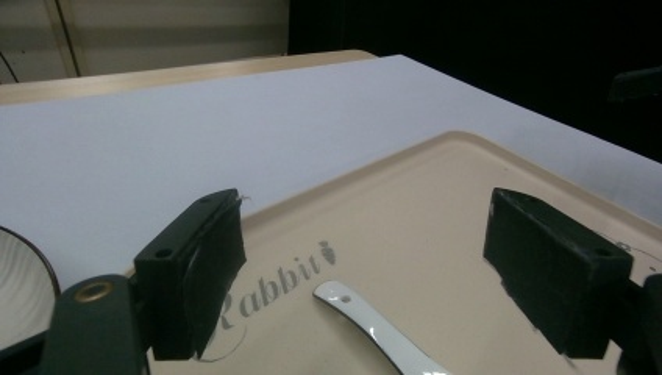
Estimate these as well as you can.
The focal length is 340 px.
Operator: Give the pixel coordinates of a spoon handle. Write "unknown" for anything that's not in the picture.
Robot: <367, 317>
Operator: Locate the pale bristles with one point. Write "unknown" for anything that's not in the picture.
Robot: unknown
